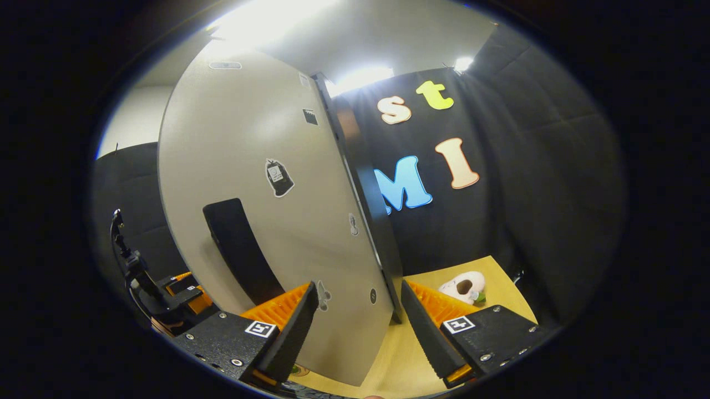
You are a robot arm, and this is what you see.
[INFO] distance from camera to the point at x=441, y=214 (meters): 0.834
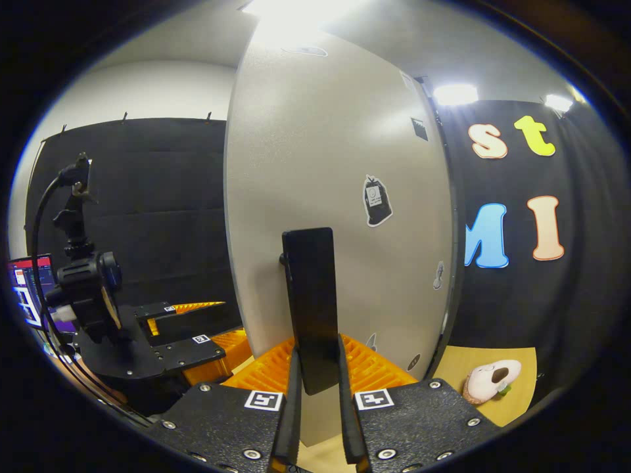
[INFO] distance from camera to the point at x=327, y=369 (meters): 0.122
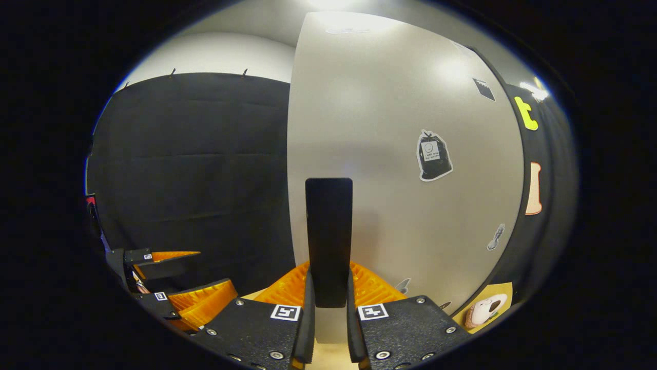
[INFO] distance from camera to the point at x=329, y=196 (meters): 0.113
